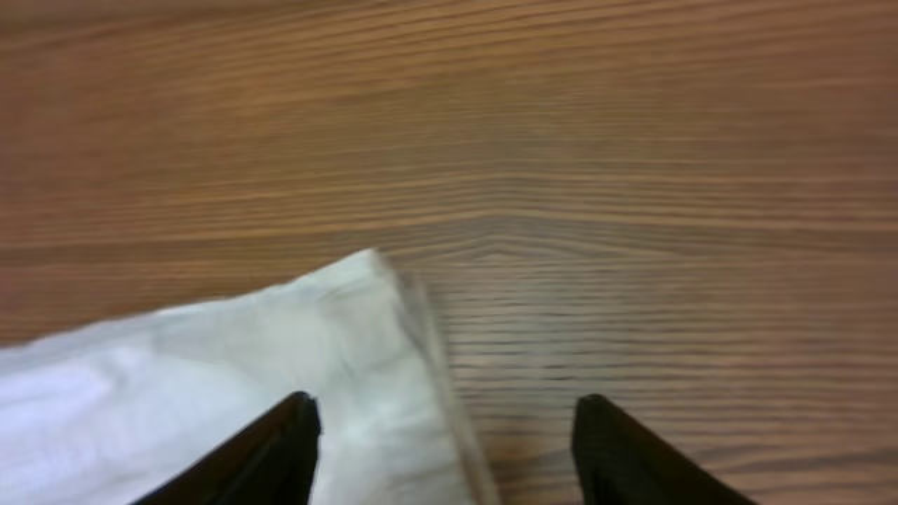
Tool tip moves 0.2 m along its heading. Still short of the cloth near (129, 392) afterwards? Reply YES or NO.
NO.
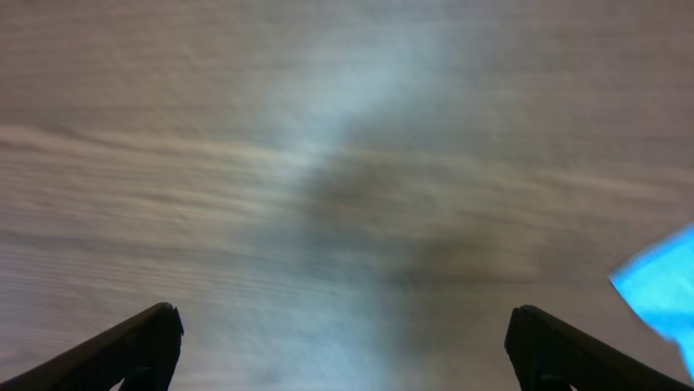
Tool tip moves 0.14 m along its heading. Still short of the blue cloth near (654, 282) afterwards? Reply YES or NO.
NO.
